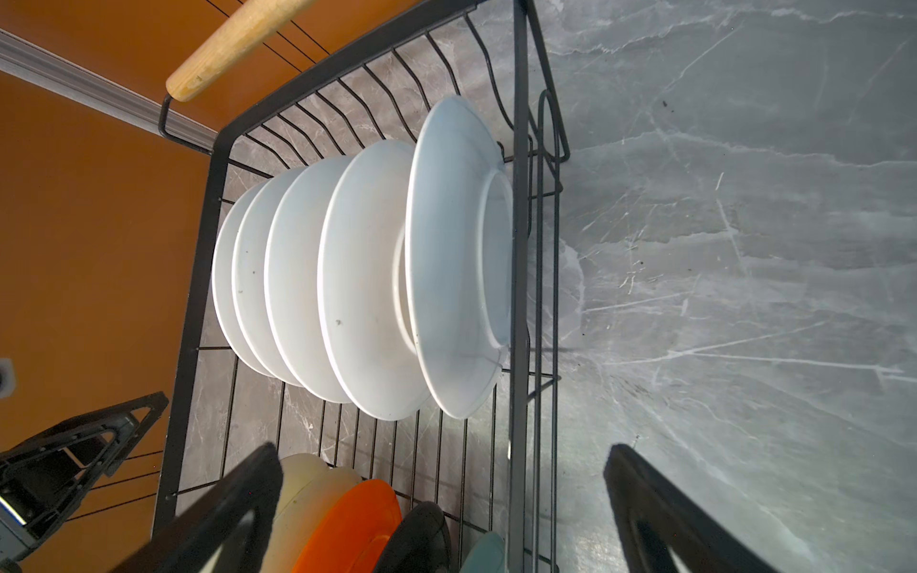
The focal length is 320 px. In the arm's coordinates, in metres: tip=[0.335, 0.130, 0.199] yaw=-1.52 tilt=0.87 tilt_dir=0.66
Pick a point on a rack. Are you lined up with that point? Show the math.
Rack: at (523, 398)
Where the gripper would land if it went straight down: (579, 392)
Offset right in the picture ≈ 0.009 m (measured parallel to the ground, though from here the point appears left of the landing spot)
Offset up in the picture ≈ 0.012 m
Picture right, in the arm's axes = (cos(yaw), sin(yaw)) = (cos(-1.52), sin(-1.52)) = (0.051, -0.999)
Picture up, in the arm's axes = (-sin(yaw), cos(yaw)) = (0.999, 0.051)
Move = offset right * picture right + offset up * picture up = 0.009 * (0.051, -0.999) + 0.012 * (0.999, 0.051) = (0.012, -0.008) m
Goal = tip + move = (0.335, 0.130) + (0.012, -0.008) = (0.347, 0.122) m
Distance to move = sqrt(0.012^2 + (-0.008)^2) = 0.014 m
Lined up (within 0.02 m)? 0.014 < 0.02, so yes
